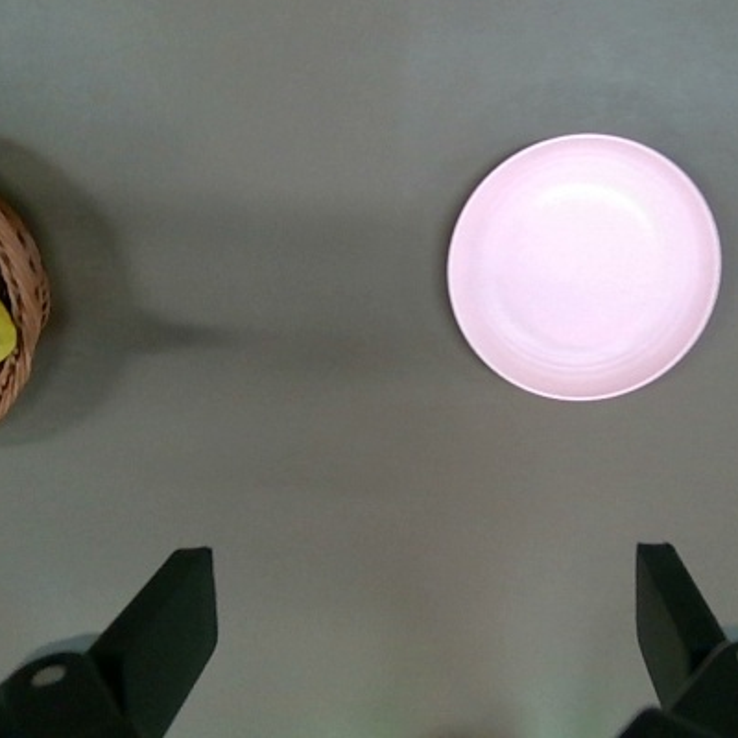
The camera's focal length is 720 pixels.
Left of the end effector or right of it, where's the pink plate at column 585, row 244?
Right.
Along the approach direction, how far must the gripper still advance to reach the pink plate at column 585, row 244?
Roughly 14.8 in.
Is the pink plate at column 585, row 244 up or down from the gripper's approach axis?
Up.
